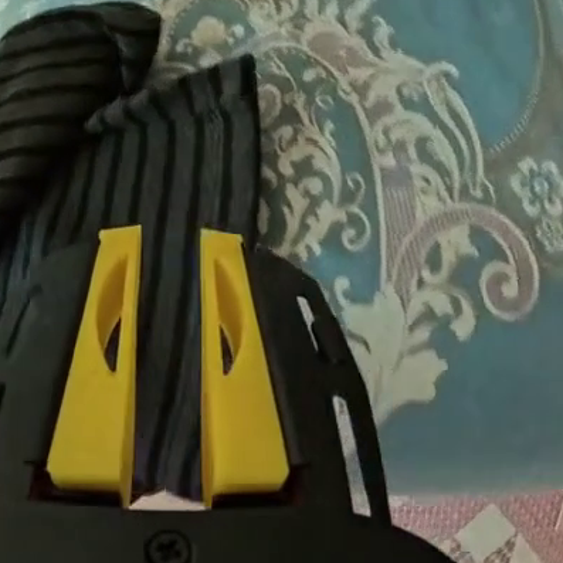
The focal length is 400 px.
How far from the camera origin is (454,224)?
0.240m

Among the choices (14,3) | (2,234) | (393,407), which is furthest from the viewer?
(14,3)

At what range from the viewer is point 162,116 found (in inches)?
11.17

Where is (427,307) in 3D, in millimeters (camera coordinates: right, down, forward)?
(87, 16, 233)

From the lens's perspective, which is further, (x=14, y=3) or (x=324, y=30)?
(x=14, y=3)

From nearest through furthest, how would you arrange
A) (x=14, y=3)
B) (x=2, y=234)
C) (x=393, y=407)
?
(x=393, y=407) < (x=2, y=234) < (x=14, y=3)

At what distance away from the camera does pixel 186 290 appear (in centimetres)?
25.8

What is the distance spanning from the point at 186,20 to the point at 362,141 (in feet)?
0.682

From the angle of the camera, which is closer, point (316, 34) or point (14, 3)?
point (316, 34)

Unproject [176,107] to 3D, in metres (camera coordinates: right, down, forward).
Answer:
(-0.077, -0.136, 0.281)

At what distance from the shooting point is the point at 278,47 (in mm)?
283

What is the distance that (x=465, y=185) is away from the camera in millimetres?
243

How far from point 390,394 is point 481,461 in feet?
0.238

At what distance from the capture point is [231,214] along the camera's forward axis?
252 mm

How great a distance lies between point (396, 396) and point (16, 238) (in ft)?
1.082

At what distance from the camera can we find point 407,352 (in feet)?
0.763

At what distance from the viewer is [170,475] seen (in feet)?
0.747

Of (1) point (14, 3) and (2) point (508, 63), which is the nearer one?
(2) point (508, 63)

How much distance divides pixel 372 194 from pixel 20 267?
0.292 m

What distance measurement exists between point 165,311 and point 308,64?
209mm

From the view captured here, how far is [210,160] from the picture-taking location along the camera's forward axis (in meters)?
0.265

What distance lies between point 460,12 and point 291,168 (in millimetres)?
189

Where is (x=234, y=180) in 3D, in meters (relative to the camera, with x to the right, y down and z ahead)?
(-0.030, -0.067, 0.257)
